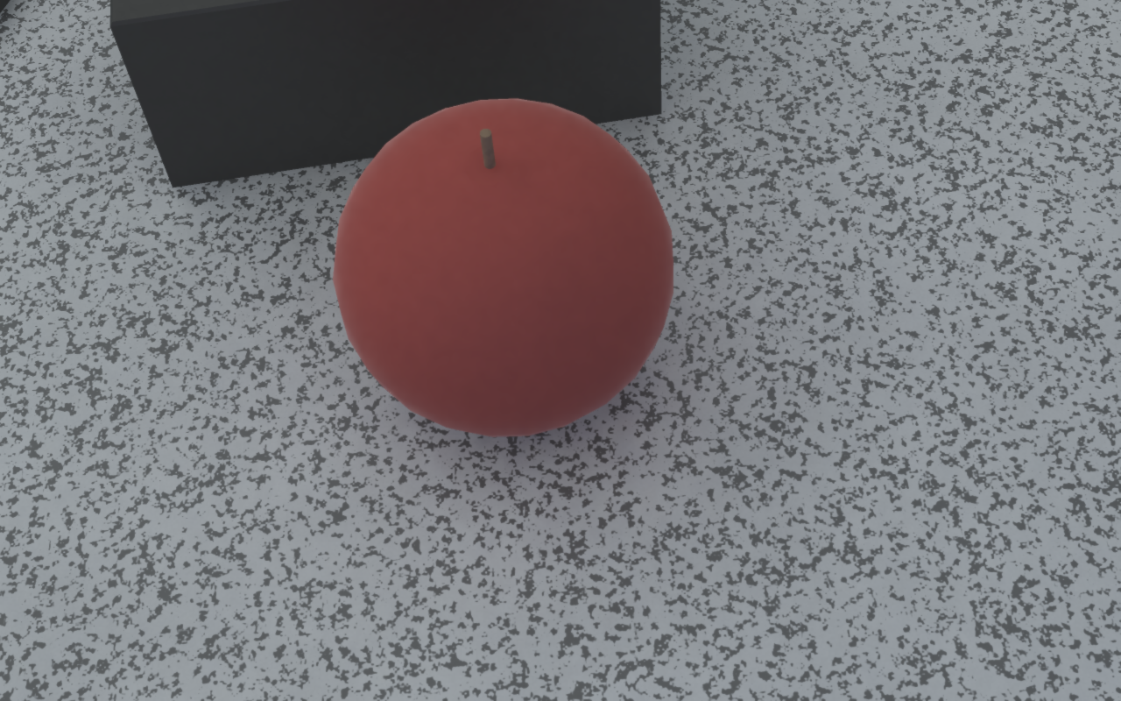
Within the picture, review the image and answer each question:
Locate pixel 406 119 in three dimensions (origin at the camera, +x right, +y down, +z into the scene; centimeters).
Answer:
(-4.2, -6.3, 44.7)

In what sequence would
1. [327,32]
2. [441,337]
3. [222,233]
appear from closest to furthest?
[441,337], [327,32], [222,233]

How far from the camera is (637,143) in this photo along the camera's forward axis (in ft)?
1.495

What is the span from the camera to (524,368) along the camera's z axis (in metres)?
0.354

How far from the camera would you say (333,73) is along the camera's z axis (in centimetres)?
42.9

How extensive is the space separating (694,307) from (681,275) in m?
0.011

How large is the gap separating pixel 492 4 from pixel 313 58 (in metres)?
0.049

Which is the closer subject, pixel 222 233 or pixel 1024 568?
pixel 1024 568

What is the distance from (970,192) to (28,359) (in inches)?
9.96

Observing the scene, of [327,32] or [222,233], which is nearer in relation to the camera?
[327,32]

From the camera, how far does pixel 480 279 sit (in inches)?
13.68

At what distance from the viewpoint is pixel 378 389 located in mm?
414

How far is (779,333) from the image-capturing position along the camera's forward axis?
0.416 meters

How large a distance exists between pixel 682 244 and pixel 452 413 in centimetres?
9.7

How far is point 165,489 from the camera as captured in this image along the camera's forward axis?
0.400 m

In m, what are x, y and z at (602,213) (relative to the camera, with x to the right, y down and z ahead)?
(0.009, -0.030, 0.356)

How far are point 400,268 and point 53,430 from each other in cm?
11.6

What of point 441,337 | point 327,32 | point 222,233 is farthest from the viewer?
point 222,233

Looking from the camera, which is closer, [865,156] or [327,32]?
[327,32]

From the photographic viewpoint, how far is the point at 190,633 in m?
0.378

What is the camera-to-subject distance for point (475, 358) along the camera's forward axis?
13.90 inches

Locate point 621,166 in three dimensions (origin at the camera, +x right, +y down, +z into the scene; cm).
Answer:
(1.4, -4.2, 36.8)

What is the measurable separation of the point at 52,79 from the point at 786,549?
0.853ft
